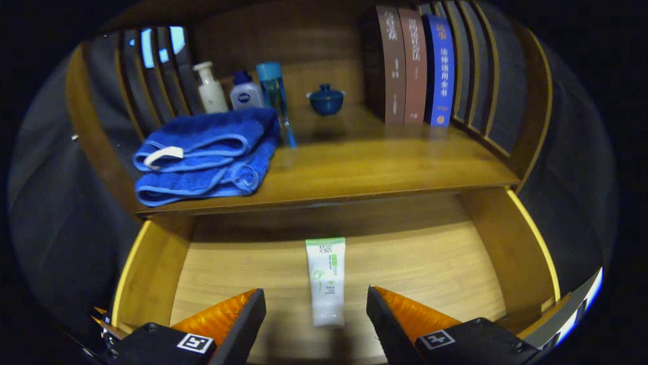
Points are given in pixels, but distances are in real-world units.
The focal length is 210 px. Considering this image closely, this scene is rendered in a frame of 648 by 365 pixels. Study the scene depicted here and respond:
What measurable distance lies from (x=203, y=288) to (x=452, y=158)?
0.405 m

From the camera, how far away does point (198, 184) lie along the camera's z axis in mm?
198

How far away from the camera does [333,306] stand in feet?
0.670

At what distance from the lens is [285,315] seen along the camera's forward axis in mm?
203

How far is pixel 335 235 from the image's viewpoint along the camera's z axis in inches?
11.76

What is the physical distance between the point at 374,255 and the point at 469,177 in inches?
6.82

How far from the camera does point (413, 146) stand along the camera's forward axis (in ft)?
0.895

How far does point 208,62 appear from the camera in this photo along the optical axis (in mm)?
274

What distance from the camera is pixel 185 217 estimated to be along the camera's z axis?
0.973 ft

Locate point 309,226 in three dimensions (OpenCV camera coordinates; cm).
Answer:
(-2.2, 7.6, 31.7)

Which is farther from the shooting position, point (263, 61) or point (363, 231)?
point (263, 61)

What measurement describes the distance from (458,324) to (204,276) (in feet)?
1.042

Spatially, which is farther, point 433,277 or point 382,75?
point 382,75

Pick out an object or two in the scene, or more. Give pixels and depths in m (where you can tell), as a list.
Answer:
- white-and-green plastic tube (325, 279): 0.234 m
- open wooden drawer (517, 242)

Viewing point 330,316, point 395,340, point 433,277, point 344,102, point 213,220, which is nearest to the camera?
point 395,340

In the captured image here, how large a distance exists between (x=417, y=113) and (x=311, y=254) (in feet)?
1.039

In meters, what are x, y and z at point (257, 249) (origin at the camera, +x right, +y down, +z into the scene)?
(-0.098, 0.113, 0.286)

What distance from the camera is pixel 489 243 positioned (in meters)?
0.239
